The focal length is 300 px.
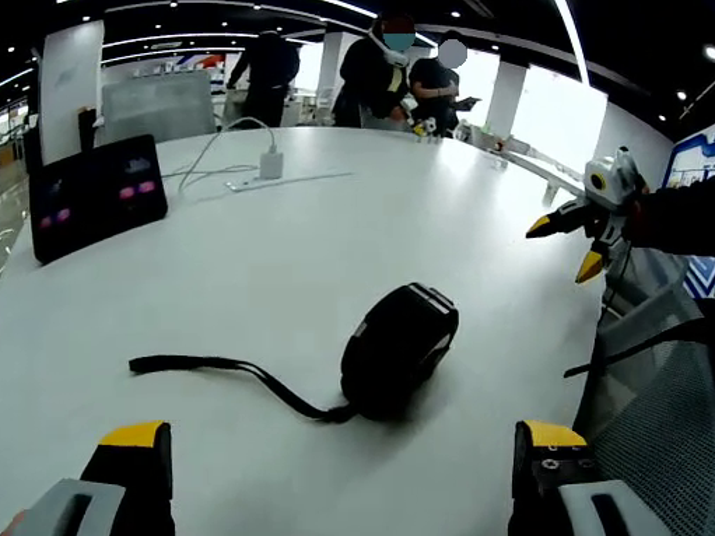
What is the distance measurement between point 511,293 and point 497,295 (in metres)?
0.031

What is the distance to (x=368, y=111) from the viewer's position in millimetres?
1416

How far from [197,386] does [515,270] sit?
452 millimetres

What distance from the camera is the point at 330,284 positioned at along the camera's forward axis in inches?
12.39

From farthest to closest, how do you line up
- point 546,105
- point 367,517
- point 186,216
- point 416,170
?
point 546,105 > point 416,170 > point 186,216 > point 367,517

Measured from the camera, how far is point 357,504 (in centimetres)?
13.8

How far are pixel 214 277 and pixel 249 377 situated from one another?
5.26 inches

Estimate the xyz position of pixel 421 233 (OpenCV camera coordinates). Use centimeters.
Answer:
(10.3, -5.7, 46.6)

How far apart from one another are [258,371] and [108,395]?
13.0 centimetres

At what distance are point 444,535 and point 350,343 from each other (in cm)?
14.4

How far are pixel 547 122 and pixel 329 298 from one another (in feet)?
19.072

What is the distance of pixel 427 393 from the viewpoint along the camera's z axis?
219mm

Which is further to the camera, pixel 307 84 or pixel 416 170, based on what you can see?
pixel 307 84

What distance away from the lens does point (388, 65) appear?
1262mm

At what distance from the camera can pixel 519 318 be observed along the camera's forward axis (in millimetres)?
327

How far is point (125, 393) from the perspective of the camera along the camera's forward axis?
158 mm

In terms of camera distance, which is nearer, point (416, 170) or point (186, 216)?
point (186, 216)

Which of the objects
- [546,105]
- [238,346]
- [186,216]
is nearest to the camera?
[238,346]

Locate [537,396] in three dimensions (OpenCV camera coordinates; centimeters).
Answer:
(17.7, 12.2, 23.0)

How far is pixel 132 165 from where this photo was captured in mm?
338

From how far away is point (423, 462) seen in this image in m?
0.168

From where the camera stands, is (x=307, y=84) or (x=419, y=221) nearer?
(x=419, y=221)

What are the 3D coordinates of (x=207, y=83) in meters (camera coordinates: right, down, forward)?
(-0.586, -0.751, 0.904)
